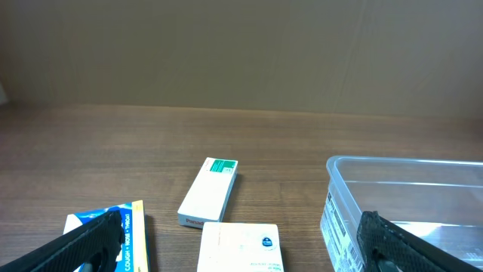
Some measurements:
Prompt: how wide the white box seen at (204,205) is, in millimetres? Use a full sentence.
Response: The estimated width of the white box seen at (204,205) is 51mm.

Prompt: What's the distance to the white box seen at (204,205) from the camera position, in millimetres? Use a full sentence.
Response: Measured from the camera, the white box seen at (204,205) is 300mm away.

